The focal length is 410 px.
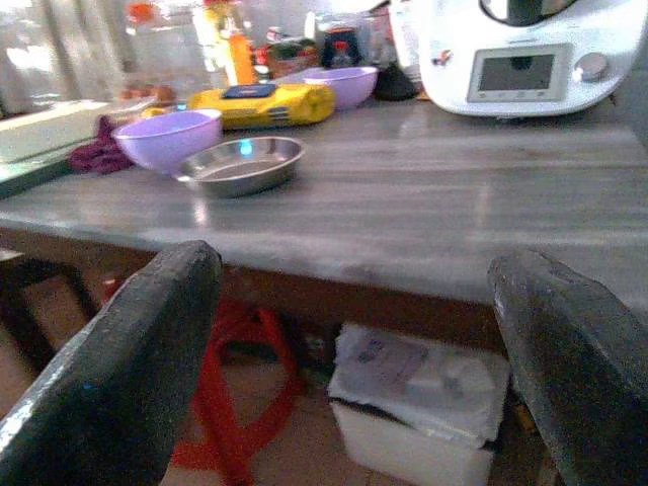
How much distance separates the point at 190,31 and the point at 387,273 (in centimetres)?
95.4

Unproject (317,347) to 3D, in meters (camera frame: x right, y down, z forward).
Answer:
(-0.018, 0.291, 1.108)

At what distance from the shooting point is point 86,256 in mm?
472

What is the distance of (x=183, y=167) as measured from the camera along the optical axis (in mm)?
496

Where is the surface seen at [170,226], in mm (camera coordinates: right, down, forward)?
(-153, -14, 410)

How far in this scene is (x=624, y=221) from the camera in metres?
0.313

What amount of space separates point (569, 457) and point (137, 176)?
23.38 inches

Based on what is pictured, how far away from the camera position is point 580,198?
13.91 inches

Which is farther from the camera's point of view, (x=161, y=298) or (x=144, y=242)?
(x=144, y=242)

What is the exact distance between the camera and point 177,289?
2.90 inches

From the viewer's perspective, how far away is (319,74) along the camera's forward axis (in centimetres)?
82.9

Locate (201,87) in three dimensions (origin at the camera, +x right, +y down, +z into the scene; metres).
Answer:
(-0.300, -0.375, 1.006)

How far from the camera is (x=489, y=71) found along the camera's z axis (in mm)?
572

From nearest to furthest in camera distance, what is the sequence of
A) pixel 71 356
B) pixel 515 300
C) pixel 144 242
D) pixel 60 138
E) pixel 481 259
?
1. pixel 71 356
2. pixel 515 300
3. pixel 481 259
4. pixel 144 242
5. pixel 60 138

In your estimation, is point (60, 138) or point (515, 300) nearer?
point (515, 300)

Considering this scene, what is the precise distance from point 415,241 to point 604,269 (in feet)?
0.412

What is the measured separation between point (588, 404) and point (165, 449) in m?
0.071

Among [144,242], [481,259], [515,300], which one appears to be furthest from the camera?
[144,242]

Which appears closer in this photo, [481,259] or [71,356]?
[71,356]

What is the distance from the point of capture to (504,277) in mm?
95

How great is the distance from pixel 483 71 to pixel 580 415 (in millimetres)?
603

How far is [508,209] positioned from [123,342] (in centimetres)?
34.9

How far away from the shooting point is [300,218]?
0.387 metres
